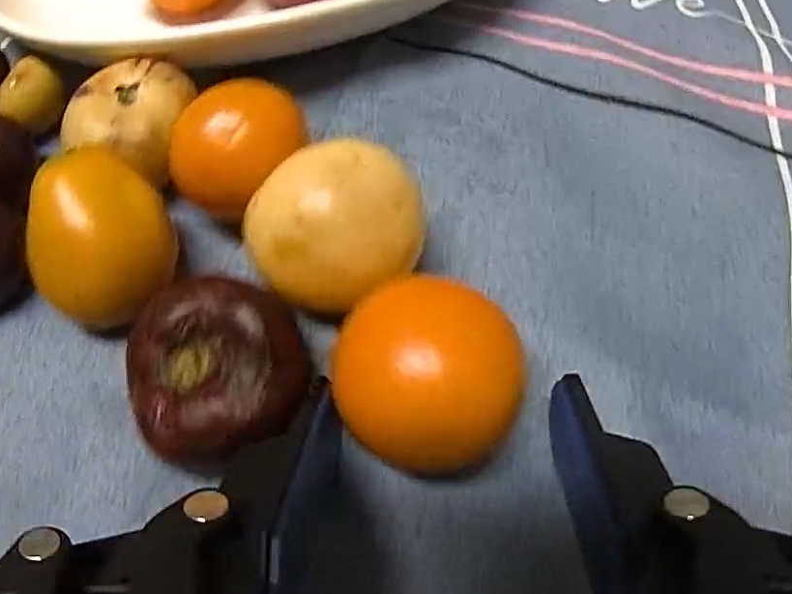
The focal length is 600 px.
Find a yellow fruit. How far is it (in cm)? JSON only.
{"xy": [100, 246], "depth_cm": 11.1}
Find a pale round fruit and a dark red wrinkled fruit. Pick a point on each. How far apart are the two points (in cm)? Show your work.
Pale round fruit: at (335, 225), depth ≈ 11.5 cm
Dark red wrinkled fruit: at (212, 364), depth ≈ 10.8 cm
Gap in the image plane ≈ 3.6 cm
Depth gap = 11.5 − 10.8 = 0.7 cm
Straight-line distance = √(gap in the image plane² + depth gap²) = √(3.6² + 0.7²) = 3.7 cm
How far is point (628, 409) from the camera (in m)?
0.128
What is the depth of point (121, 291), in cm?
11.6
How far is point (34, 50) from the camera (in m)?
0.164
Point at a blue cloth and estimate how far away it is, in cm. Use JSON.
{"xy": [651, 210], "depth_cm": 16.0}
